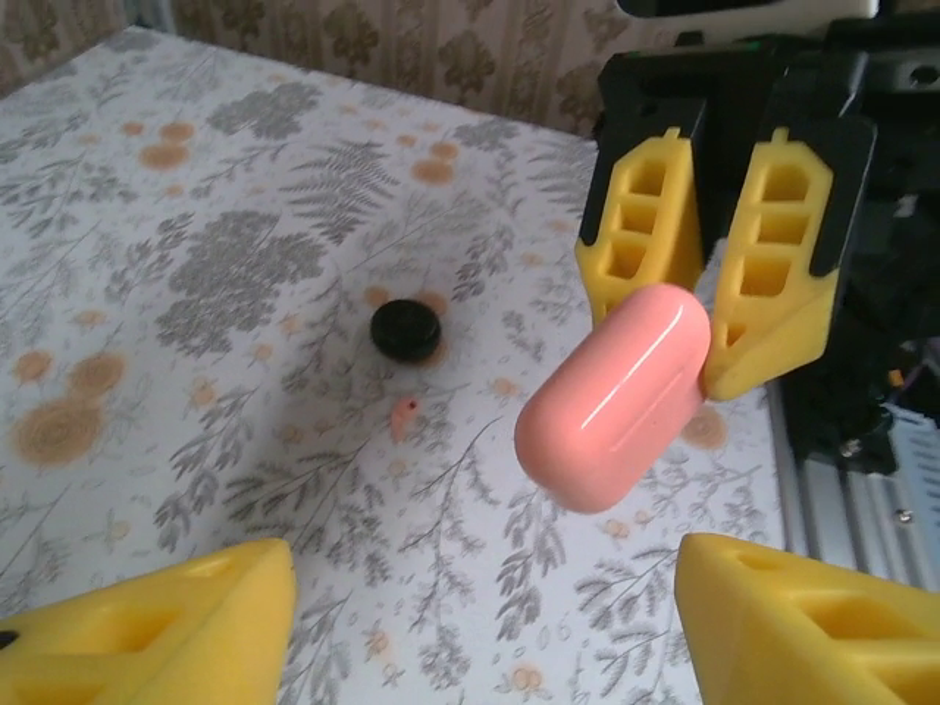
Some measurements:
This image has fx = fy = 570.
Query: Taking depth into account, what's the distance between the round black disc at (406, 326) and the salmon-pink rounded plastic case at (622, 397)? Measure in cm. Use a full sentence.
Result: A straight line from the round black disc at (406, 326) to the salmon-pink rounded plastic case at (622, 397) would be 27.4 cm long.
Query: Jaw opening for the round black disc at (406, 326)? Measure in cm. Use a full sentence.
Result: From the image, the width of the round black disc at (406, 326) is estimated at 4.8 cm.
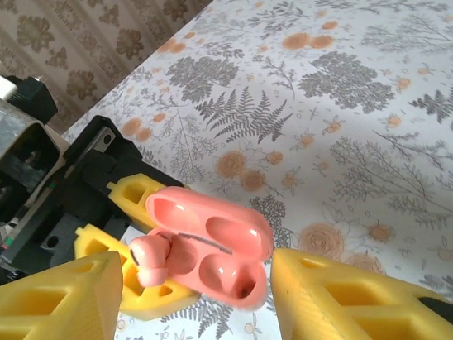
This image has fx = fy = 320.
Query: Taking depth into account, what's the distance between the lid at (182, 211) and the earbud at (150, 249)? Measure in cm. Use a full sentence.
Result: A straight line from the lid at (182, 211) to the earbud at (150, 249) would be 2.1 cm long.
Query: Jaw opening for the salmon-pink charging case? Measure in cm. Use a full sentence.
Result: From the image, the width of the salmon-pink charging case is estimated at 5.4 cm.
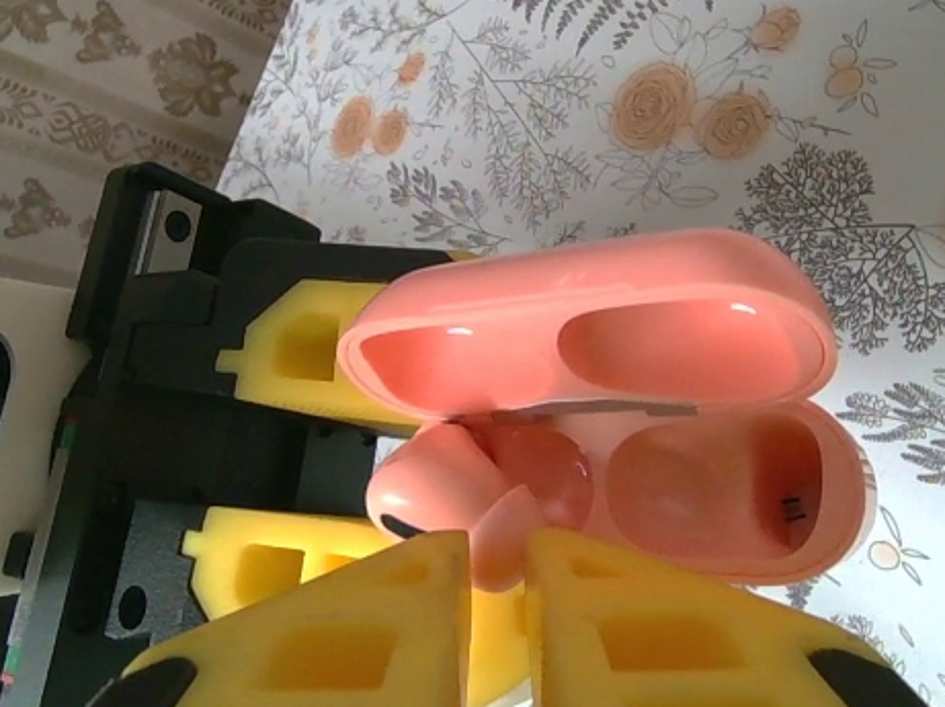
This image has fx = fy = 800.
Query: Taking depth into account, what's the distance between the lid at (693, 316) and the salmon-pink charging case at (611, 388)? Measure in cm. Use a full sentence.
Result: A straight line from the lid at (693, 316) to the salmon-pink charging case at (611, 388) would be 1.4 cm long.
